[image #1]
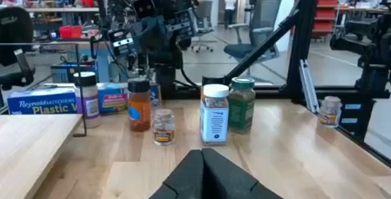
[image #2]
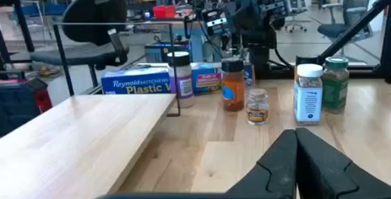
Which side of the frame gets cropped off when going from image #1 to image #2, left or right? right
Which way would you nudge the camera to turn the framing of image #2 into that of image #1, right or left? right
